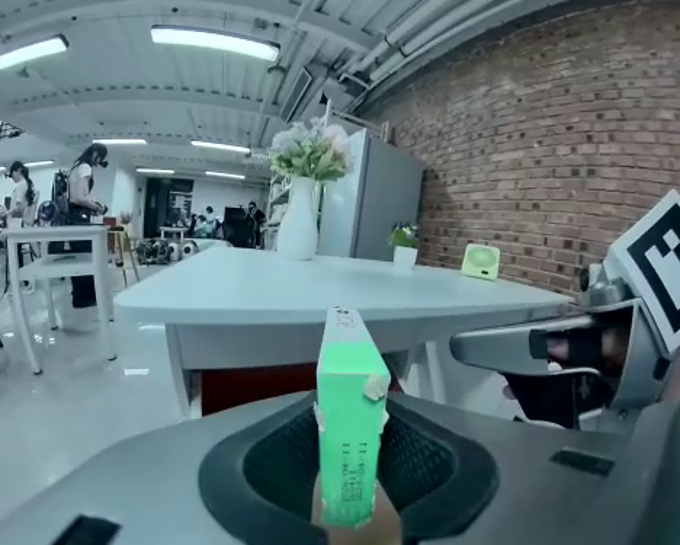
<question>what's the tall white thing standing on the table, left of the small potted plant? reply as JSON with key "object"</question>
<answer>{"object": "vase of flowers"}</answer>
<question>camera to pixel (346, 85) distance pls
Round it. Reply in plain English.</question>
<answer>In camera coordinates, pixel (346, 85) has a depth of 1.9 metres.</answer>
<question>Which lies at a shorter distance from the camera: the box located at (346, 416) or pixel (486, 128)? Reply in plain English.</question>
<answer>Between pixel (486, 128) and the box located at (346, 416), the nearer to the camera turns out to be the box located at (346, 416).</answer>
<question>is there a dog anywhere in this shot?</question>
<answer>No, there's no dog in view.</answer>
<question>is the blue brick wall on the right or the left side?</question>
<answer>It's on the right, but the bricks are reddish-brown, not blue.</answer>
<question>Along the viewing direction, how far away is pixel (240, 169)? Round it. Reply in plain English.</question>
<answer>Measured from the camera, pixel (240, 169) is 4.1 metres away.</answer>
<question>Report the depth value at pixel (215, 163). Round it. Reply in plain English.</question>
<answer>Along the camera's viewing axis, pixel (215, 163) is 4.0 metres out.</answer>
